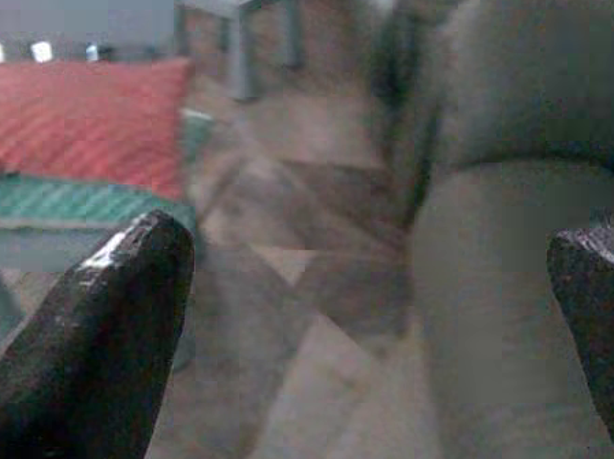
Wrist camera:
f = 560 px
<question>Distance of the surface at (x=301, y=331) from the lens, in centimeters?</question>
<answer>~104.5 cm</answer>
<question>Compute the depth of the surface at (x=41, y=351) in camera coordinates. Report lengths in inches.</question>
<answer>~2.5 in</answer>
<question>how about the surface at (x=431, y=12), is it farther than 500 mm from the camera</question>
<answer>Yes</answer>
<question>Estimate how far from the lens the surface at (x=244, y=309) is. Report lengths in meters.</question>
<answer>~1.080 m</answer>
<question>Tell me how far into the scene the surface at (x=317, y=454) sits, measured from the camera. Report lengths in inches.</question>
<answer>~34.9 in</answer>
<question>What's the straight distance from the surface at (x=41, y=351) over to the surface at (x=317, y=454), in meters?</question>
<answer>~0.891 m</answer>
